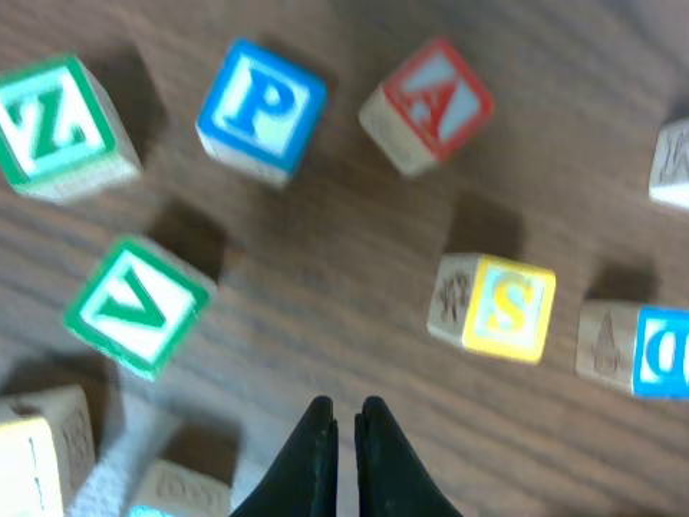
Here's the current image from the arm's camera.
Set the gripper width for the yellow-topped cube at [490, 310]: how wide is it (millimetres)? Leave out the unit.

40

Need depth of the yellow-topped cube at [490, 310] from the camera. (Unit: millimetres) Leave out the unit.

153

